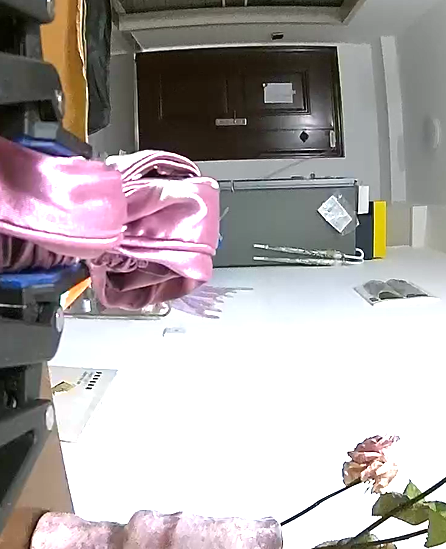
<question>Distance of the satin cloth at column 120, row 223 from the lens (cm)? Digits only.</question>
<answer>12</answer>
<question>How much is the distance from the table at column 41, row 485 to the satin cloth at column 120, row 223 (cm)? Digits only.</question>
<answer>41</answer>
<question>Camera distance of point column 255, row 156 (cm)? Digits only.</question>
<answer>454</answer>
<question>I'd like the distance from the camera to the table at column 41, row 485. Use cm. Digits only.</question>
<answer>41</answer>
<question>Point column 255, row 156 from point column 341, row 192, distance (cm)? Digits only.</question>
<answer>186</answer>
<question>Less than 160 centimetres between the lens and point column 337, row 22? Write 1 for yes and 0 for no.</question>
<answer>0</answer>
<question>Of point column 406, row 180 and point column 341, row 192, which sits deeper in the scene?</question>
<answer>point column 406, row 180</answer>
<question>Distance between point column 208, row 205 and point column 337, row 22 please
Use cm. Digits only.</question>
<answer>423</answer>
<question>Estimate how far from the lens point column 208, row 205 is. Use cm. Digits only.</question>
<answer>15</answer>
